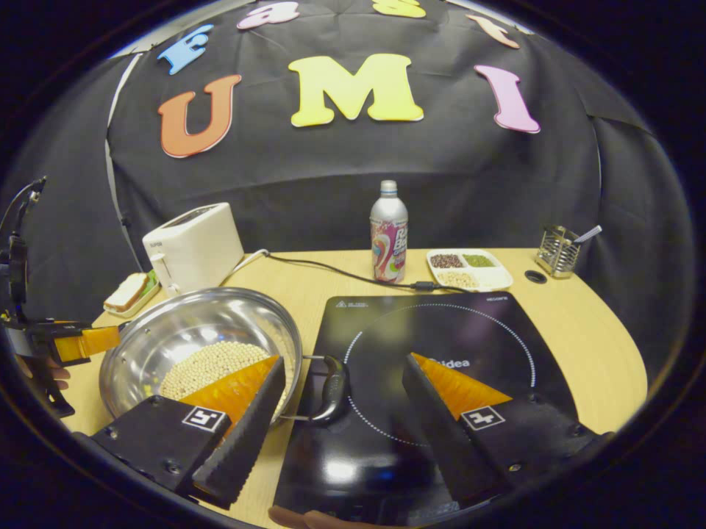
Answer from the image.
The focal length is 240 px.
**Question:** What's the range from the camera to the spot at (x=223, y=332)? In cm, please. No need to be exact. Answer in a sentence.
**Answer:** The estimated depth of the spot at (x=223, y=332) from the camera is 28 centimeters.

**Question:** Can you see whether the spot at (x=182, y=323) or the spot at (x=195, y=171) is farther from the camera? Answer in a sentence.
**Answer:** Seen from the camera, of the spot at (x=182, y=323) and the spot at (x=195, y=171) the further one is the spot at (x=195, y=171).

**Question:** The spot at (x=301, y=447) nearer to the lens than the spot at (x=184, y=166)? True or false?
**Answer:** true

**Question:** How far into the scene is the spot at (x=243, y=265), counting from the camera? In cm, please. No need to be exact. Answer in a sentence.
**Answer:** The spot at (x=243, y=265) sits 53 centimeters from the camera.

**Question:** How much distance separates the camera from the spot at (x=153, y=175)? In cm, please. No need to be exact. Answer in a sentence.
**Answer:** The spot at (x=153, y=175) appears at a camera distance of 53 centimeters.

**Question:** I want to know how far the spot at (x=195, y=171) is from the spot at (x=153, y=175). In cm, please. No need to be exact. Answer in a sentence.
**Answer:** Measured in 3D, the distance from the spot at (x=195, y=171) to the spot at (x=153, y=175) is 20 centimeters.

